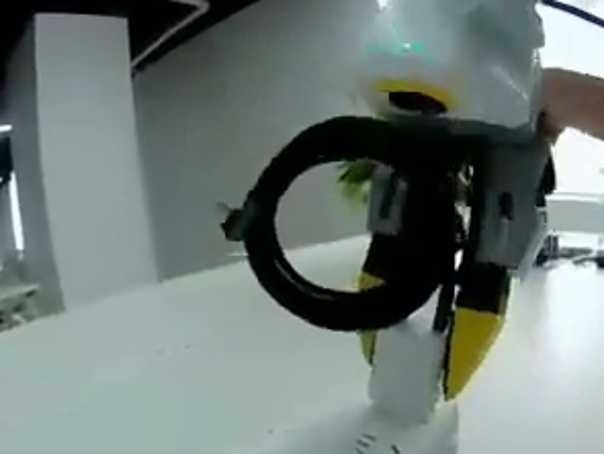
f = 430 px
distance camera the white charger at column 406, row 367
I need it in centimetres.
20.6 centimetres
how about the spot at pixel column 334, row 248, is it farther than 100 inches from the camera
No
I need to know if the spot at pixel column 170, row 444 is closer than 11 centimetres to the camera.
No
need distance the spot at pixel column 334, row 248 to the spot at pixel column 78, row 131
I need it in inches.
92.7 inches
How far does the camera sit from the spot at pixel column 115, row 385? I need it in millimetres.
372 millimetres
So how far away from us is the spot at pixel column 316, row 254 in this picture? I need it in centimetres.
121.3 centimetres
